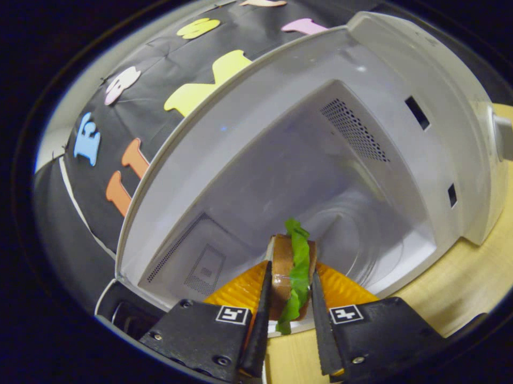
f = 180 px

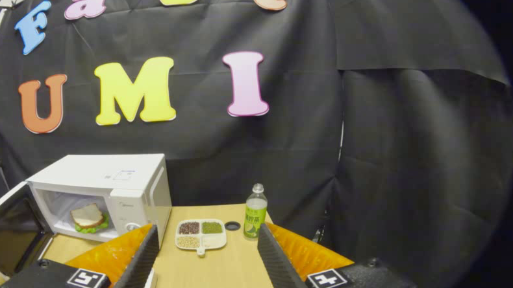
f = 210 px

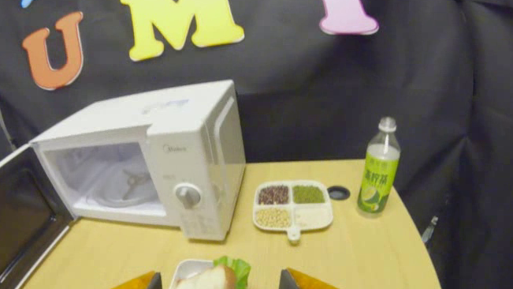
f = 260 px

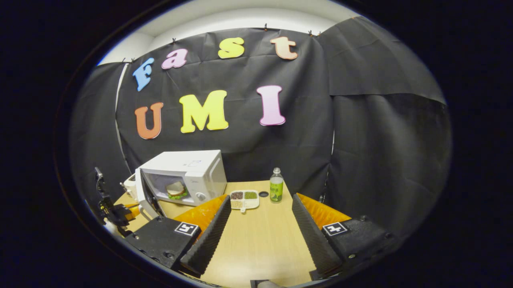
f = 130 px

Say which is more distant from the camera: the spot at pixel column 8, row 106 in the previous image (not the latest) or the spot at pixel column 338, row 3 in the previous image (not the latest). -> The spot at pixel column 8, row 106 in the previous image (not the latest)
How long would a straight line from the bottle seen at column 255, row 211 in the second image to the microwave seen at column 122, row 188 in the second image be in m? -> 0.363 m
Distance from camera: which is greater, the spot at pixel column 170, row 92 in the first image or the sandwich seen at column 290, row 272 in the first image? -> The spot at pixel column 170, row 92 in the first image
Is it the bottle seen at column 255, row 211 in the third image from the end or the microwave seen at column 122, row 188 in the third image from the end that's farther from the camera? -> The bottle
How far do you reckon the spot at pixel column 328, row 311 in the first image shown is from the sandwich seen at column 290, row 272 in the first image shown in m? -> 0.046 m
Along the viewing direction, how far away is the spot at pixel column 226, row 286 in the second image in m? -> 0.408 m
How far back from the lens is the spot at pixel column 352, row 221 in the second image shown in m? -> 0.854 m
